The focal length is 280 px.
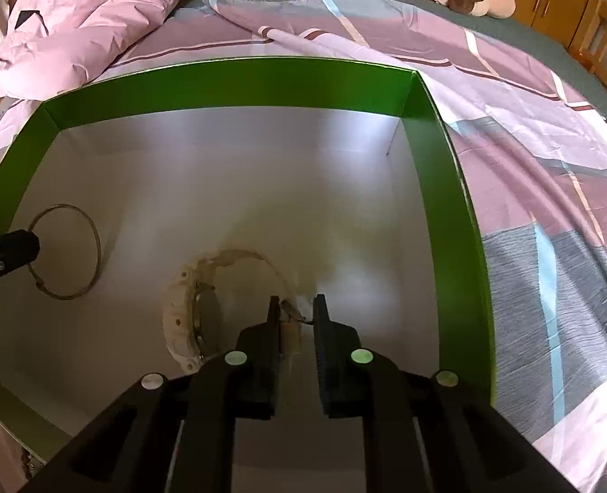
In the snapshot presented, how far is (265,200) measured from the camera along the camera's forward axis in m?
0.17

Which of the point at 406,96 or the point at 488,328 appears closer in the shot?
the point at 488,328

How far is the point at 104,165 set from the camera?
177 millimetres

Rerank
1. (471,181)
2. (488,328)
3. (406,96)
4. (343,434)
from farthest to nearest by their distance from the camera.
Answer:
(471,181) > (406,96) > (343,434) > (488,328)

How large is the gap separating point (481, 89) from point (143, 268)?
38.3cm

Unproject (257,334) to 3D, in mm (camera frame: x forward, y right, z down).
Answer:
(93, -16, 31)

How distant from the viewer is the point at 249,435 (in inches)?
4.48

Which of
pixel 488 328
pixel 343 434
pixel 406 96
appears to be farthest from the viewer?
pixel 406 96

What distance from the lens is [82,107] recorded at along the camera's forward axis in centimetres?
13.6

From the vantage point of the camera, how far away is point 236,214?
16.4 cm

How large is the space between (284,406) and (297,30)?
14.54 inches

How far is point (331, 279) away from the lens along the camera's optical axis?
14.9 centimetres

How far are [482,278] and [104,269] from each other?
197 millimetres

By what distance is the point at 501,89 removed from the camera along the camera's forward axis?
0.25 m

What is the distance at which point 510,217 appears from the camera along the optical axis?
0.498 feet

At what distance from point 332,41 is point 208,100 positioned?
0.17 m

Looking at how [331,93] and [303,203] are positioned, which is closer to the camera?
[331,93]

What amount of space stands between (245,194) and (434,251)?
115 millimetres

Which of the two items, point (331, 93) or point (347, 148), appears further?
point (347, 148)

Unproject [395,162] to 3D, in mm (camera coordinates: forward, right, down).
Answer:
(166, 59, -53)

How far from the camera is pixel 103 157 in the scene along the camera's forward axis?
0.591 ft

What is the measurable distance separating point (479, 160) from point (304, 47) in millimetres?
200

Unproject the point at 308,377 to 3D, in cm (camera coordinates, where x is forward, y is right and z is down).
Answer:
(12.7, 0.3, 6.5)
